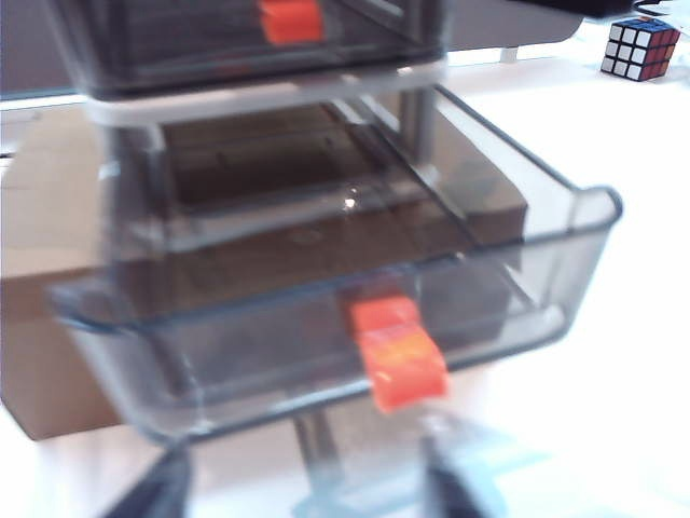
Any idea how far the surface at <590, 400> is from the surface at <52, 112>? -> 34.9 cm.
How far into the scene is the surface at <163, 266>, counting from the camera? -> 19.2 cm.
Between the surface at <163, 266> and the surface at <541, 376>, how far is it? -> 19.5 cm.
How do the surface at <242, 99> and the surface at <541, 376> compare, which is closer to the camera? -> The surface at <242, 99>.
which one is more distant the surface at <52, 112> or the surface at <468, 196> -> The surface at <52, 112>.
Work out which of the surface at <482, 55> and the surface at <590, 400> is closer to the camera. -> The surface at <590, 400>.
Length of the straight line joining the surface at <242, 99> and the surface at <468, 196>? -> 11.1 cm.
